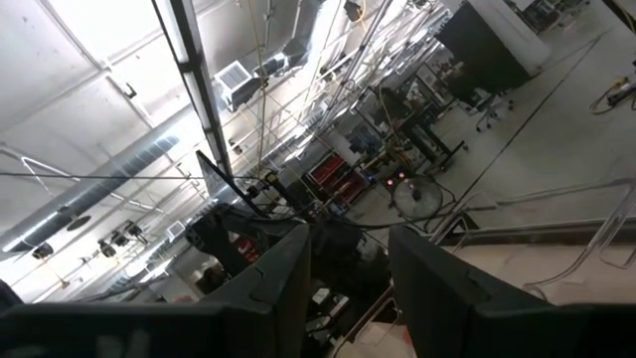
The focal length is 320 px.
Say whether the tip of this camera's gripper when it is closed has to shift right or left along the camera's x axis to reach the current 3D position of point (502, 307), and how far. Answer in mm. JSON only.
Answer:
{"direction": "right", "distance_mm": 21}

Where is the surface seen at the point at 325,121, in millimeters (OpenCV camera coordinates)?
(87, -897, 4839)

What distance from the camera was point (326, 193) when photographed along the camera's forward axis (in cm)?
470.3

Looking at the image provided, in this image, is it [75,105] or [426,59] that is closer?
[75,105]

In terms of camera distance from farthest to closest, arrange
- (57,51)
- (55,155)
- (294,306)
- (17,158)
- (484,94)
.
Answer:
(484,94) → (55,155) → (17,158) → (57,51) → (294,306)

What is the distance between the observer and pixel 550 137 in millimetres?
3141

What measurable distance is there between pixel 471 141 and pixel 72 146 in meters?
4.720

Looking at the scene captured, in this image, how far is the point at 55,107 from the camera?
2600 mm

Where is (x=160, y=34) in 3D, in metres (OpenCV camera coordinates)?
(-1.416, -1.311, 2.845)

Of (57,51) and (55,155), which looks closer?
(57,51)

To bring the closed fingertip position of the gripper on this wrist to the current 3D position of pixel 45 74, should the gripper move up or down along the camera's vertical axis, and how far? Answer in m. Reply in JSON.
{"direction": "up", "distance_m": 0.820}

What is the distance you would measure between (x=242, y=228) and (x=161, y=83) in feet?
10.395

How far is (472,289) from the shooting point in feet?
0.208

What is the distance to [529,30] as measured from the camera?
4.233 metres

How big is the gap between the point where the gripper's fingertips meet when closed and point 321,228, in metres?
0.430

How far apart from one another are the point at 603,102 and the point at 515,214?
4.767ft

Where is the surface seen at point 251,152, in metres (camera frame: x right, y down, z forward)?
(-0.996, -0.428, 4.752)

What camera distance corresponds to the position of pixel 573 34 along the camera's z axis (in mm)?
4189

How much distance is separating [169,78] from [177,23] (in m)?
1.405

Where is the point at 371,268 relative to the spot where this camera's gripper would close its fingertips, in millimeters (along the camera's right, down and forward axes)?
(76, 127, 434)

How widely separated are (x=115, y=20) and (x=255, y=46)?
164.9 centimetres

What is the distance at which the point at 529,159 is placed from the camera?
10.180ft

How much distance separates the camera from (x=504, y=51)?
4.391 m

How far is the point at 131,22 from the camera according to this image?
2.568m

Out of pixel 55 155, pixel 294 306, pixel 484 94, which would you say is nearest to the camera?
pixel 294 306

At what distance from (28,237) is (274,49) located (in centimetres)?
333.7

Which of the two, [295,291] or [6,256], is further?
[6,256]
